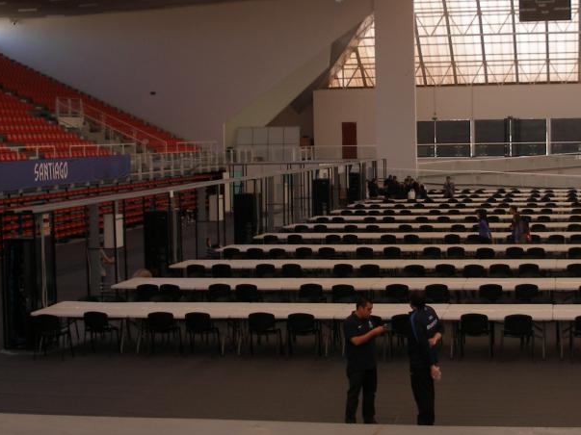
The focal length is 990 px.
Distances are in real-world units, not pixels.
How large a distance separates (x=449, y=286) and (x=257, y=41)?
27.9m

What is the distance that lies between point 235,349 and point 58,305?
9.05 feet

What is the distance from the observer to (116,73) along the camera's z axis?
142ft

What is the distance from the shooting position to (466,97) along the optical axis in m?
53.5

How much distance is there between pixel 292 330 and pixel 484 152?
1638 inches

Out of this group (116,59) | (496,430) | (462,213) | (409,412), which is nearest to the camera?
(496,430)

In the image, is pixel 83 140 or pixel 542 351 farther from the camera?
pixel 83 140

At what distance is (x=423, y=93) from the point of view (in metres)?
54.1

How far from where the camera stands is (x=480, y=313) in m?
12.5

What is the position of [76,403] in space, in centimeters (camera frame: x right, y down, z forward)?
(-226, 197, 1075)

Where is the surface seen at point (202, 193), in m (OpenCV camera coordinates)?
(-1.95, -0.53, 22.27)

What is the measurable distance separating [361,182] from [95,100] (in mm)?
13522

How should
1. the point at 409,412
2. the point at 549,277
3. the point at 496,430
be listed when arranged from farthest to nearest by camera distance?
the point at 549,277
the point at 409,412
the point at 496,430

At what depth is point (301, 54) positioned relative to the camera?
41055 mm

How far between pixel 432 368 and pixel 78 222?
2253cm

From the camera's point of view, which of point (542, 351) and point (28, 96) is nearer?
point (542, 351)

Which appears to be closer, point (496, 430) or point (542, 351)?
point (496, 430)

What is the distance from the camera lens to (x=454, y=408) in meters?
10.2

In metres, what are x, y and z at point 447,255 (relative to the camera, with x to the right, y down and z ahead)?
(3.07, 0.74, 19.26)

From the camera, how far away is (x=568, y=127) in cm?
5225

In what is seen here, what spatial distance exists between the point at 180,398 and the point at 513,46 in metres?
45.1

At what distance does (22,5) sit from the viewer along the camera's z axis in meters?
39.6

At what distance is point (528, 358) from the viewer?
1267cm
